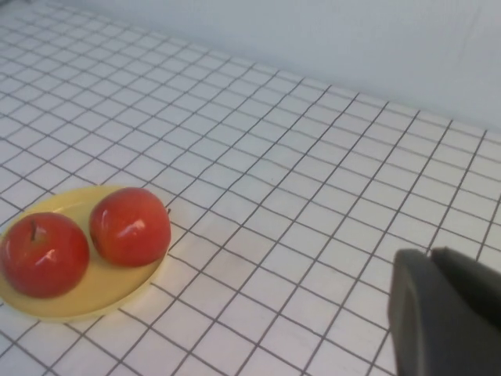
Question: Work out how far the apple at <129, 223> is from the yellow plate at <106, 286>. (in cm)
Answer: About 6.6 cm.

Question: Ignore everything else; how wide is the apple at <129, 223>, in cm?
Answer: The apple at <129, 223>: about 7.4 cm.

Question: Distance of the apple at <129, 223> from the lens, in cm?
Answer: Somewhere near 44.3 cm.

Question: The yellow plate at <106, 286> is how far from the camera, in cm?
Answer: It's roughly 45.6 cm from the lens.

